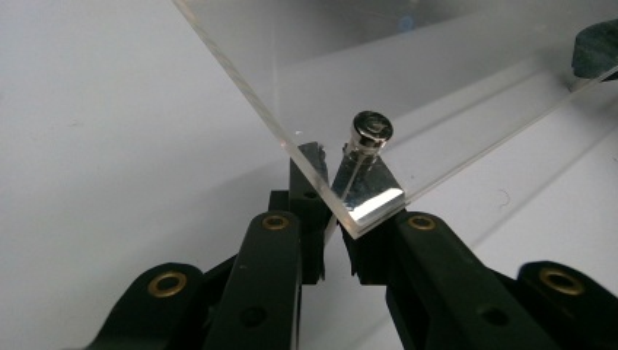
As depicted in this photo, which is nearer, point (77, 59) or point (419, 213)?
point (419, 213)

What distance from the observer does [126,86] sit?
0.416 ft

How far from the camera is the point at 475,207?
149 mm

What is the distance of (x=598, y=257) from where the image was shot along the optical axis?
0.518 feet

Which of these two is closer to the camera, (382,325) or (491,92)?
(382,325)

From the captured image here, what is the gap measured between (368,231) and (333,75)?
0.105 meters

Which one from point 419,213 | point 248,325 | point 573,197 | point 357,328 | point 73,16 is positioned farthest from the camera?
point 573,197

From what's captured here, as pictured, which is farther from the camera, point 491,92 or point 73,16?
point 491,92

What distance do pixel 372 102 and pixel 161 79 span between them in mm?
97

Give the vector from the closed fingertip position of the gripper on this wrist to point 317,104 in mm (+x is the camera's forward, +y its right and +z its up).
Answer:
(33, -6, 34)

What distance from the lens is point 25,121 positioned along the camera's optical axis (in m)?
0.111

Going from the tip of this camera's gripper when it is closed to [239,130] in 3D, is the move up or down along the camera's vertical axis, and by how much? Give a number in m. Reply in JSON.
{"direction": "up", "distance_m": 0.021}

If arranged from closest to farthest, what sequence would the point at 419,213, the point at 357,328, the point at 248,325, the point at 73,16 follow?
the point at 248,325, the point at 419,213, the point at 357,328, the point at 73,16

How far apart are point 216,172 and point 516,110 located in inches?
6.97

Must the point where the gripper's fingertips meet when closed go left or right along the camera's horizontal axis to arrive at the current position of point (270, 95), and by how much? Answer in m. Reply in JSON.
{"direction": "left", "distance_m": 0.027}

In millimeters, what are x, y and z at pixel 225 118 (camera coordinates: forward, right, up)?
(133, -35, 24)

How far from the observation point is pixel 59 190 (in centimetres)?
10.4

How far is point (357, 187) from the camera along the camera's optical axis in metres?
0.082

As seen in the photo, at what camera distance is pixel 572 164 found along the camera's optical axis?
0.602ft

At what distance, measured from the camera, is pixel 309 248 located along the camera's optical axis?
3.12 inches

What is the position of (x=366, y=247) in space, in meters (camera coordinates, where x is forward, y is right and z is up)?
(0.078, 0.014, -0.018)

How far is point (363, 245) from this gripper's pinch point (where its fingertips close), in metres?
0.037

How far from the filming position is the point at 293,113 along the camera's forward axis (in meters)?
0.136

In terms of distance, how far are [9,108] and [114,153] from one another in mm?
38

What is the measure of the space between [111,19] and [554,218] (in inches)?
9.16

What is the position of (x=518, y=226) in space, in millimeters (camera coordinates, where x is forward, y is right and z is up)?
(151, 101, -25)

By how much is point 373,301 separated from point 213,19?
145 millimetres
